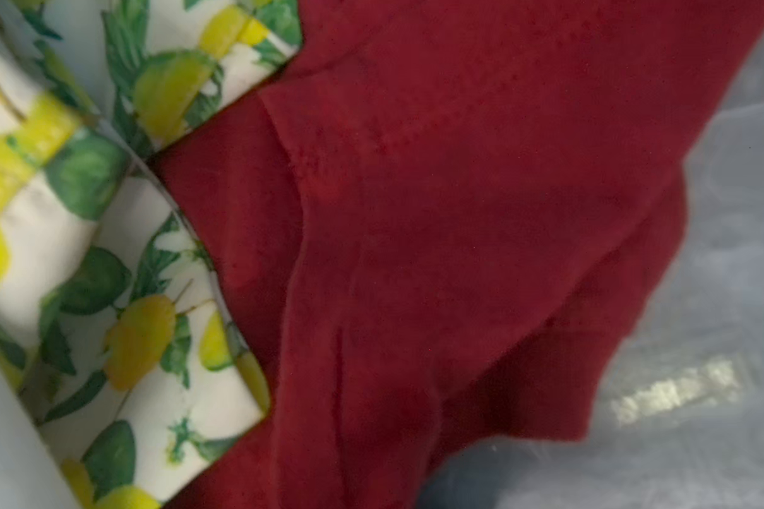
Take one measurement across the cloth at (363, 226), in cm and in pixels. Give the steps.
Real span ≈ 11.2 cm
Endpoints: (186, 138), (612, 351)
Span in pixels = √((612 - 186)² + (351 - 138)²) = 476 px
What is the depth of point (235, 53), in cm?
9.9
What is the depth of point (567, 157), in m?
0.087
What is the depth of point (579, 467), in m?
0.108
